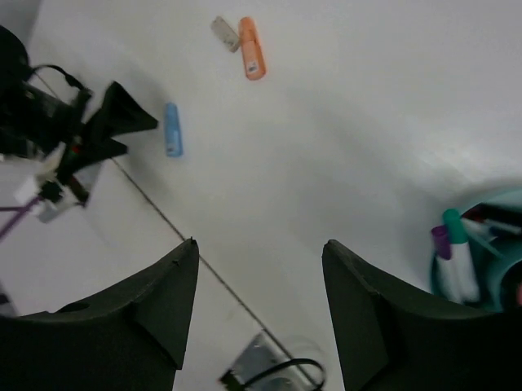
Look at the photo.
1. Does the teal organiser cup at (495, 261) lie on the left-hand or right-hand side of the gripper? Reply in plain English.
To reach the teal organiser cup at (495, 261), the hand has to go right.
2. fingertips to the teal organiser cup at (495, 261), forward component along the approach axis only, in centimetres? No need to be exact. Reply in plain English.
Looking down the gripper's axis, the fingertips are behind the teal organiser cup at (495, 261) by 4 centimetres.
